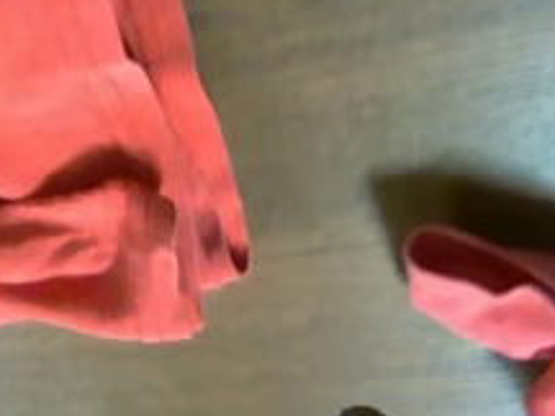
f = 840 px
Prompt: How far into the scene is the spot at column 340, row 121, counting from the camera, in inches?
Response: 9.1 in

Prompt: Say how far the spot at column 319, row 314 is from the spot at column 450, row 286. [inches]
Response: 1.9 in

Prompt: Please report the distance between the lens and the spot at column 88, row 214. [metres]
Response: 0.229 m

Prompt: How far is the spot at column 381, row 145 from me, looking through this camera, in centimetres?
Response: 23.5 cm

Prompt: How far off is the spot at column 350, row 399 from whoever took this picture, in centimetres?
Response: 27.9 cm

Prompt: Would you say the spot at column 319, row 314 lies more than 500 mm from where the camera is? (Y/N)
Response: N

